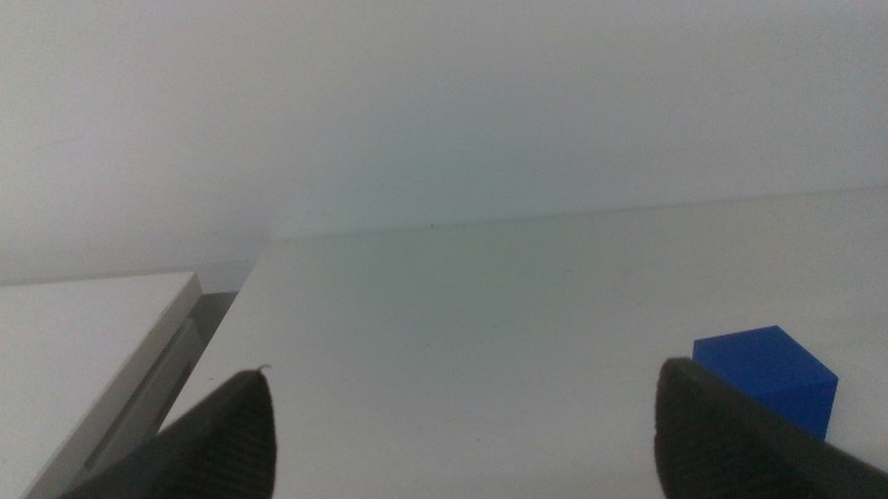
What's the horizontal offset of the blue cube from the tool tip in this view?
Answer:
Approximately 16.2 centimeters to the right.
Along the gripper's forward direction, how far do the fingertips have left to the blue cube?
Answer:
Estimated 19.2 centimeters.
